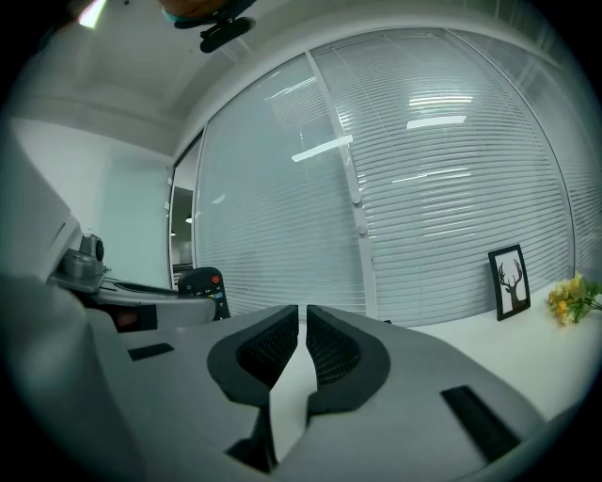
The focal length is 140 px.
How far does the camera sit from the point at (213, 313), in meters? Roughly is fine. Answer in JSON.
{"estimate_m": 0.11}
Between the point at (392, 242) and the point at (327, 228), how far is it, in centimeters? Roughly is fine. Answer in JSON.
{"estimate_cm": 22}
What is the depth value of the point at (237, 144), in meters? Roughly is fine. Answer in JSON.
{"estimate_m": 0.77}
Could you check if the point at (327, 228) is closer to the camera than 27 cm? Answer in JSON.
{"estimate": false}
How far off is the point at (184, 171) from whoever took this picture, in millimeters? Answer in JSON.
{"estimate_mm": 1655}
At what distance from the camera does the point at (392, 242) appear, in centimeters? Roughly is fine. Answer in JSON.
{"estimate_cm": 40}
